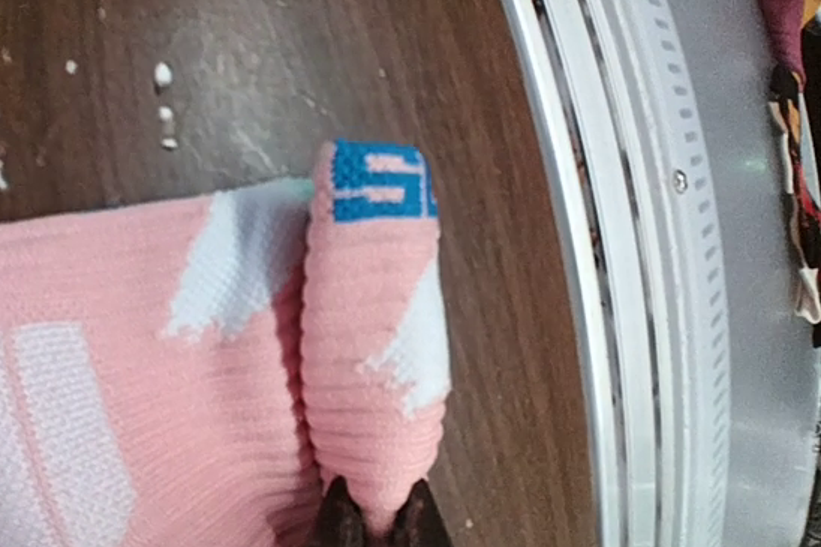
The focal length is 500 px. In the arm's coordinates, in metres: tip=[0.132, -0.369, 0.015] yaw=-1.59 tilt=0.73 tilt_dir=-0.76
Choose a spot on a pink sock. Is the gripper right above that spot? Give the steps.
Pink sock: pixel (95, 420)
Spot straight below the gripper: (350, 481)
Gap right in the picture ≈ -0.052 m
Gap up in the picture ≈ 0.022 m
Picture right, in the arm's axes = (cos(yaw), sin(yaw)) = (cos(-1.59), sin(-1.59)) = (-0.019, -1.000)
Picture up, in the arm's axes = (-sin(yaw), cos(yaw)) = (1.000, -0.019)
Move = gap right * picture right + gap up * picture up = -0.052 * (-0.019, -1.000) + 0.022 * (1.000, -0.019) = (0.023, 0.052) m
Target = tip + move = (0.132, -0.369) + (0.023, 0.052) = (0.155, -0.317) m
Length of the move = sqrt(0.023^2 + 0.052^2) = 0.057 m
Lined up (within 0.02 m)? 0.057 >= 0.02, so no
